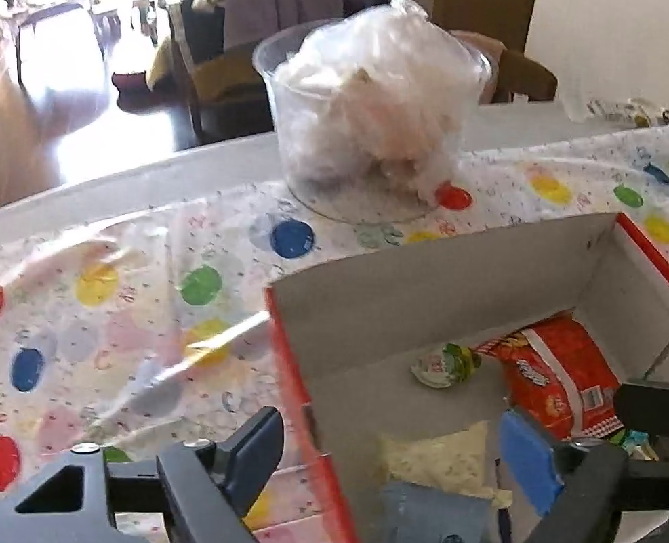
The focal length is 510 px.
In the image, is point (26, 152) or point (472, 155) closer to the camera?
point (472, 155)

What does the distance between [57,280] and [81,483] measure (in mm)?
436

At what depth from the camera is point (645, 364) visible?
349 millimetres

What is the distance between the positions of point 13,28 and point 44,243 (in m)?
3.079

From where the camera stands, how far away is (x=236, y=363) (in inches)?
15.37

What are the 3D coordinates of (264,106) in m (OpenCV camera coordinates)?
(-0.301, -0.680, 2.017)

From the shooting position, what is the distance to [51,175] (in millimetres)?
1998

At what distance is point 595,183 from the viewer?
0.569 metres

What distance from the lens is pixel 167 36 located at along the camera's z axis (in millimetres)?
1852

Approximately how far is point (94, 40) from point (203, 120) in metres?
1.915

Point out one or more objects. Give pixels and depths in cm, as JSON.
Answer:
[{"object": "grey-blue packet", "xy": [433, 522], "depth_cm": 25.4}, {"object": "pale yellow snack bag", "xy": [443, 458], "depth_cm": 27.5}, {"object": "red crinkled snack bag", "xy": [562, 380], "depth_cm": 31.1}, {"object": "small round green-and-white snack", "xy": [443, 366], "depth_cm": 37.1}]

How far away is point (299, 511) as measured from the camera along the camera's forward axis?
307 millimetres

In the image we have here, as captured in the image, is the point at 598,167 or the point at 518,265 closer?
the point at 518,265

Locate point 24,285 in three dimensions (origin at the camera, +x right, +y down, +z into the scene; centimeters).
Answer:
(-31.7, 1.0, 44.8)

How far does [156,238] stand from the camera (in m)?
0.492

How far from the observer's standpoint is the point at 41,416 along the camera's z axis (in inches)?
13.86

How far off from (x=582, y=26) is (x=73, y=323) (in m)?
1.161

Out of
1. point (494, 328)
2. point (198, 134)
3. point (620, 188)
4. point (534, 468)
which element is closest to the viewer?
point (534, 468)
